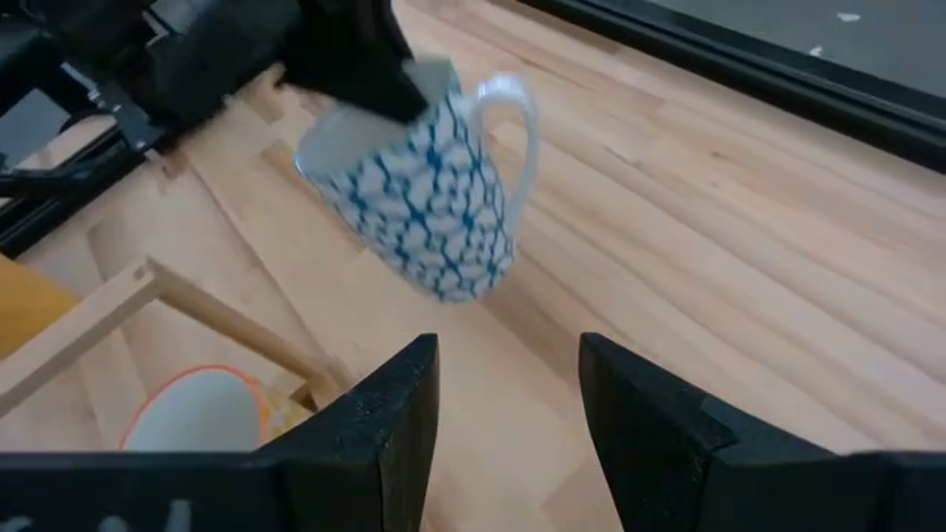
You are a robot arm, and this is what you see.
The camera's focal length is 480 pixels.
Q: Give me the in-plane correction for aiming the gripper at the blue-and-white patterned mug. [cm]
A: left: 3.7, then up: 2.2
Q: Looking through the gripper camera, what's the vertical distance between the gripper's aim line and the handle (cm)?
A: up: 5.6
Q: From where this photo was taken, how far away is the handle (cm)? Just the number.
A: 21.2
